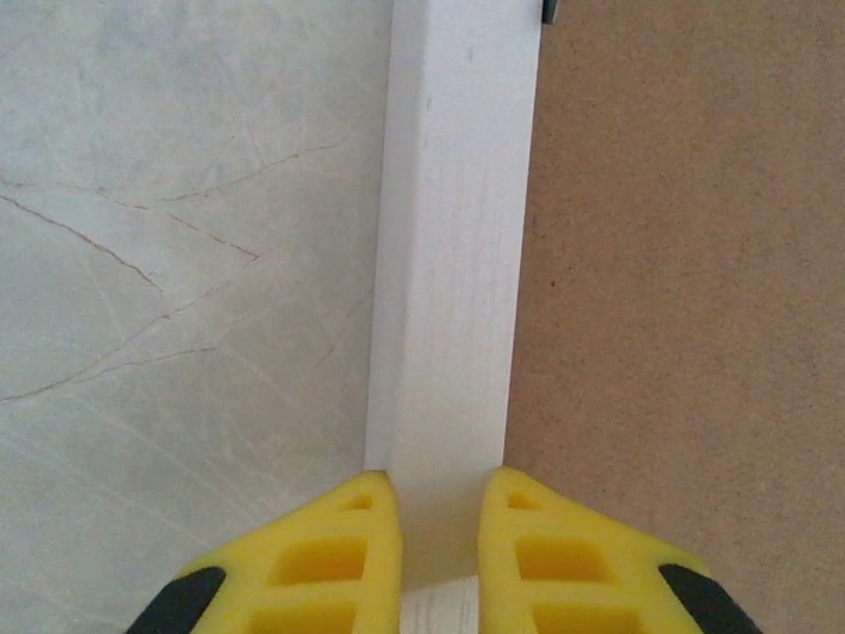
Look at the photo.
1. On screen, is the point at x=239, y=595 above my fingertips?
no
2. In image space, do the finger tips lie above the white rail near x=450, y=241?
no
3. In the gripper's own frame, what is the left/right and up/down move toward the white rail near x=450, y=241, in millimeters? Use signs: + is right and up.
[2, 42]
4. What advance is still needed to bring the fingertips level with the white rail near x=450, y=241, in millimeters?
15
